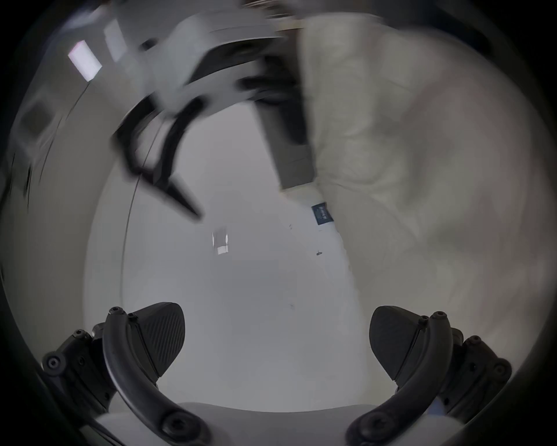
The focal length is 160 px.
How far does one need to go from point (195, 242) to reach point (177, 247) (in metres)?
0.25

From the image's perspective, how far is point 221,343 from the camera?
3.464 ft

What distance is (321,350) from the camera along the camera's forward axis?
0.93 meters

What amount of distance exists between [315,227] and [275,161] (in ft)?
1.95

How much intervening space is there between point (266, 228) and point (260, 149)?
98.5 centimetres

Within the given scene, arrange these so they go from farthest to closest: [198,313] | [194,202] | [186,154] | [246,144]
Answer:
1. [186,154]
2. [246,144]
3. [194,202]
4. [198,313]

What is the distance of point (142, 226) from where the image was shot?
1.73 metres

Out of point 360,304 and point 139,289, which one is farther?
point 139,289

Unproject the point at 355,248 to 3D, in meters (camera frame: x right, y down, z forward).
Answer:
(0.428, 0.140, 0.853)

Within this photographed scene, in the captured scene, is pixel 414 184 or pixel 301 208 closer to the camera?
pixel 414 184

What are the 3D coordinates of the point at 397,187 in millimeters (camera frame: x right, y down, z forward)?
(317, -96, 361)

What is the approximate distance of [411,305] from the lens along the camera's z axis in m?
0.35

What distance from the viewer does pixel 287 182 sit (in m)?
1.28

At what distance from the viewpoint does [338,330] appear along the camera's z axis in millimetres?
963

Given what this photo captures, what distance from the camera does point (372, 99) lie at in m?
0.30

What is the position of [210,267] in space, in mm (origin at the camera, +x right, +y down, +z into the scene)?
(-593, 382, 1327)

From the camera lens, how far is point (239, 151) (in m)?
1.83

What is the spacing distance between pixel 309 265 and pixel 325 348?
63.5 cm

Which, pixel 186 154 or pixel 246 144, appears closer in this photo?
pixel 246 144

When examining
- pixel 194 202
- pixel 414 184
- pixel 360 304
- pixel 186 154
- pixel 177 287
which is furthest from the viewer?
pixel 186 154

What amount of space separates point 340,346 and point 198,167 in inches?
93.24

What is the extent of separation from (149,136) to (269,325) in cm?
455.1

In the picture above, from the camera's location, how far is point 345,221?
2.964ft
